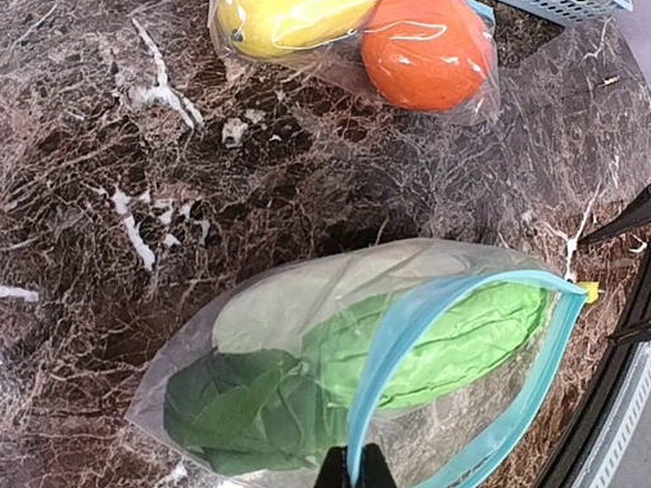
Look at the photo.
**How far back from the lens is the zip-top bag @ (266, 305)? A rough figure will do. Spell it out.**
Fifteen centimetres

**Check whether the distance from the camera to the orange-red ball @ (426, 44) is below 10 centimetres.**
No

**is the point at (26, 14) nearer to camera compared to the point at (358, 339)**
No

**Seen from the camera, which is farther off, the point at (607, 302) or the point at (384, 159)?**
The point at (607, 302)

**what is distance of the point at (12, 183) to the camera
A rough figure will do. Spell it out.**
Sixteen centimetres

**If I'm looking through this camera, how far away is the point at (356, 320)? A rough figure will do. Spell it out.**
Thirteen centimetres

